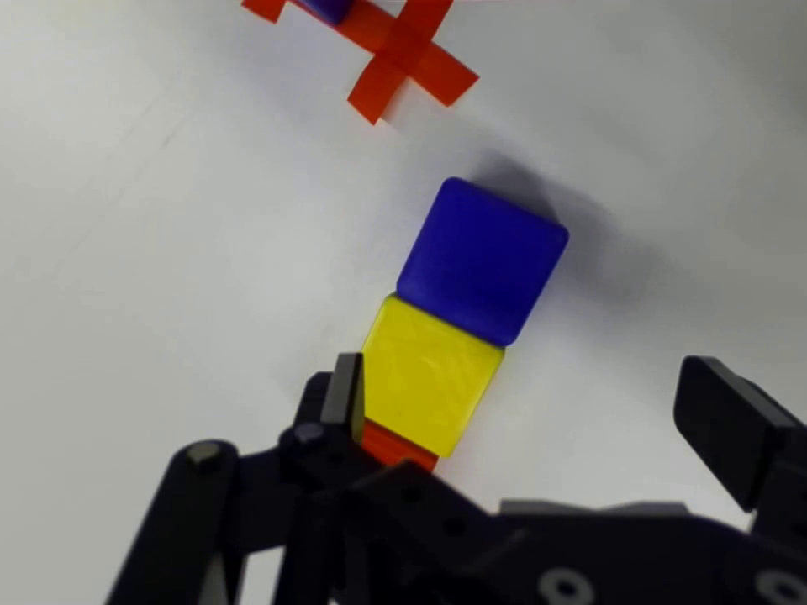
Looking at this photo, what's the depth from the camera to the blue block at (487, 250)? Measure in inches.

~8.1 in.

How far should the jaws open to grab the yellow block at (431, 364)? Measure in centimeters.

~4.8 cm.

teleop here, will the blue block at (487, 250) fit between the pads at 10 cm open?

Yes.

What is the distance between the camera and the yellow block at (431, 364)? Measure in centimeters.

~21.8 cm.

